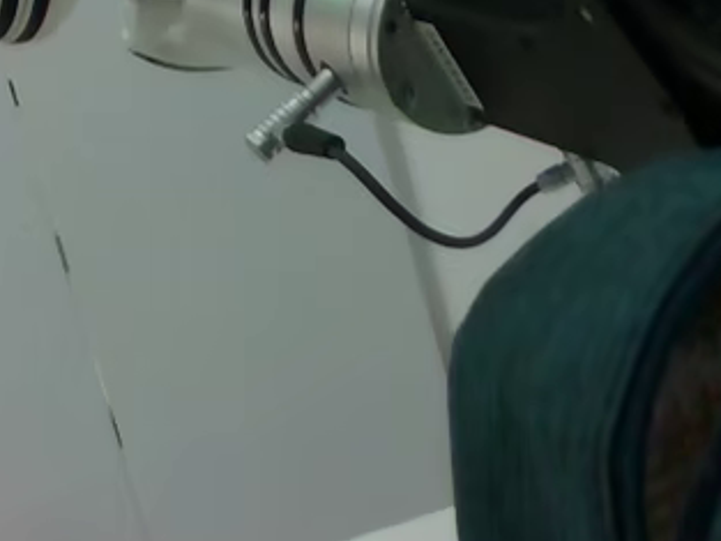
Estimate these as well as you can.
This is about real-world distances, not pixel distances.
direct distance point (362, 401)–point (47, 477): 0.32 m
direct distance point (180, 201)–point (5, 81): 0.20 m
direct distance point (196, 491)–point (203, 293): 0.20 m
